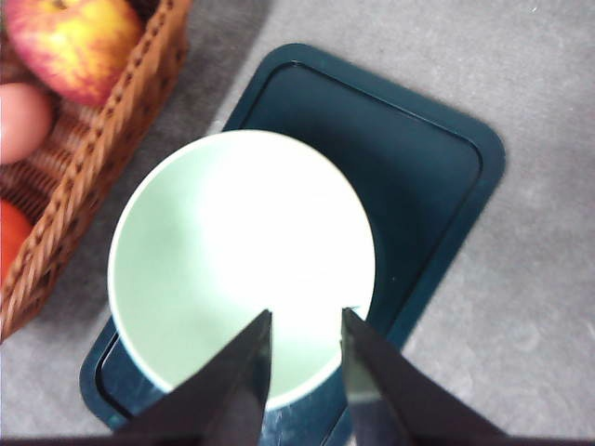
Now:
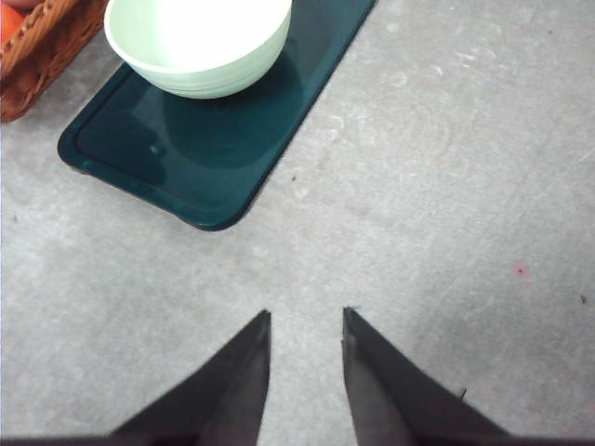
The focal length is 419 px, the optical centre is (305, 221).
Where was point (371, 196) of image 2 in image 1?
out of view
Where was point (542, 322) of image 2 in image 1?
out of view
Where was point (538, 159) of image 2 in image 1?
out of view
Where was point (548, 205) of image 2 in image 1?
out of view
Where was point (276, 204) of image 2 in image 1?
out of view
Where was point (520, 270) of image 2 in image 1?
out of view
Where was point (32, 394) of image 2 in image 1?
out of view
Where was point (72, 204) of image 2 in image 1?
out of view
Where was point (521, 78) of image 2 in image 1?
out of view
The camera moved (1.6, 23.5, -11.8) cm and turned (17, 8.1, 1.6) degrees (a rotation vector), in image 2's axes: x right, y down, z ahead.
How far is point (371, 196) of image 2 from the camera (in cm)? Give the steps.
Match in image 1: out of view, so can't triangulate
Depth by eye ≈ 29.0 cm
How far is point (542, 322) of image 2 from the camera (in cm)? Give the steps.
Match in image 1: out of view, so can't triangulate
Depth by eye ≈ 24.5 cm
